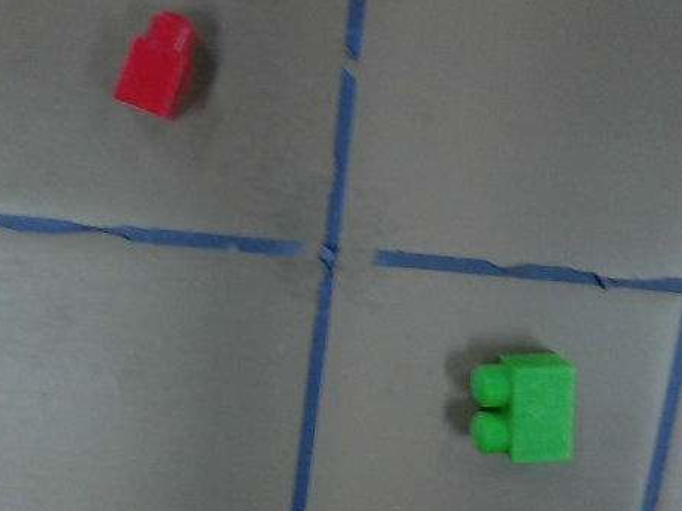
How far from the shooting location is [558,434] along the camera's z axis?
436mm

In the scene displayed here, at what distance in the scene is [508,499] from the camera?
475 millimetres

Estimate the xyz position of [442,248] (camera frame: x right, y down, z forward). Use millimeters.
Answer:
(64, -4, 450)

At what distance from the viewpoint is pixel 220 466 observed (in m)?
0.462

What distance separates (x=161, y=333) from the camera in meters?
0.448

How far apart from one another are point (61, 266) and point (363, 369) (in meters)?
0.204

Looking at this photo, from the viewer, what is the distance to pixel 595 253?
455 mm

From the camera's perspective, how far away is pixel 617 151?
0.448 metres

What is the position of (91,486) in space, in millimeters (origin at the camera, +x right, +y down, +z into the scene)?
(-167, 154, 459)

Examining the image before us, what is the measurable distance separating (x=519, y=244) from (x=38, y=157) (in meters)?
0.304

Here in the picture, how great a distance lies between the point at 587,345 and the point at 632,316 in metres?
0.034

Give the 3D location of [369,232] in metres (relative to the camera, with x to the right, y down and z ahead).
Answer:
(0.018, -0.015, 0.446)

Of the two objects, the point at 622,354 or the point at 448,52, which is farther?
the point at 622,354

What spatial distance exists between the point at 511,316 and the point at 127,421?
0.854ft

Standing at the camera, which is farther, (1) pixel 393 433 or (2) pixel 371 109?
(1) pixel 393 433

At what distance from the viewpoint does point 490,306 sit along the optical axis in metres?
0.456

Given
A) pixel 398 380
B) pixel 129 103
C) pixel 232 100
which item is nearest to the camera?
pixel 129 103

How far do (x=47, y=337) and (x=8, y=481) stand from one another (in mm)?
104

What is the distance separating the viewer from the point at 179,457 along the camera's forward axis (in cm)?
46.0

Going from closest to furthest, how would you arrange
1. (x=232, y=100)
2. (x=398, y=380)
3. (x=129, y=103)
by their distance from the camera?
(x=129, y=103) < (x=232, y=100) < (x=398, y=380)

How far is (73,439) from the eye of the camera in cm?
45.5

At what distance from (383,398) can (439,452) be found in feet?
0.178

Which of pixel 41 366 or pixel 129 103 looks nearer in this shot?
pixel 129 103
